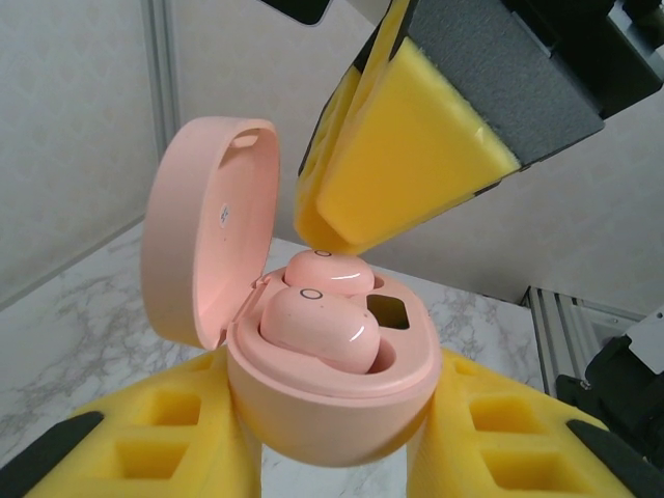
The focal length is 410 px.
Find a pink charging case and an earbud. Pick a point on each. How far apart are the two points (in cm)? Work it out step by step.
Pink charging case: at (324, 415), depth ≈ 5.9 cm
Earbud: at (309, 322), depth ≈ 6.5 cm
Offset across the image ≈ 1.3 cm
Depth offset = 6.5 − 5.9 = 0.6 cm
Straight-line distance = √(offset across the image² + depth offset²) = √(1.3² + 0.6²) = 1.4 cm
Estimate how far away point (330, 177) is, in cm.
8.8
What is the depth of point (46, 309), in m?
0.543
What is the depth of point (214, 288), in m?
0.088
